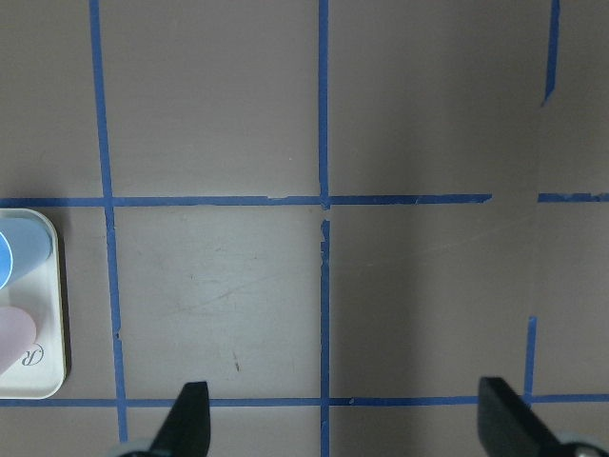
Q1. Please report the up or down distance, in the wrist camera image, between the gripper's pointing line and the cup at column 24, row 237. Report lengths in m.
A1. up: 0.018

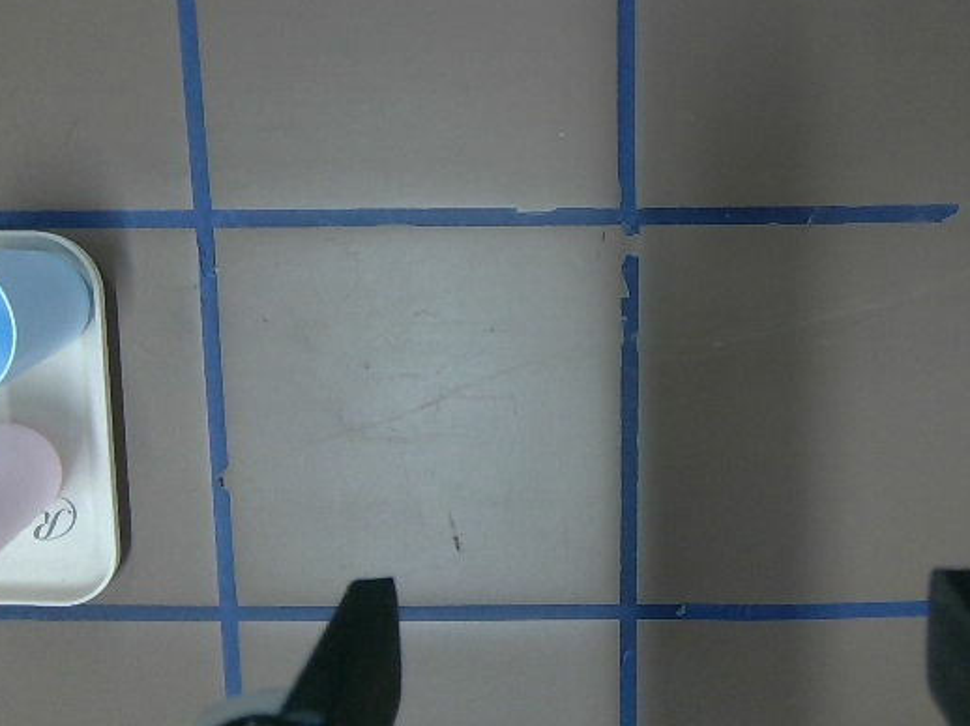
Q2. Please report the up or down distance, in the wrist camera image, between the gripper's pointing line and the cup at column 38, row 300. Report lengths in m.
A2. up: 0.015

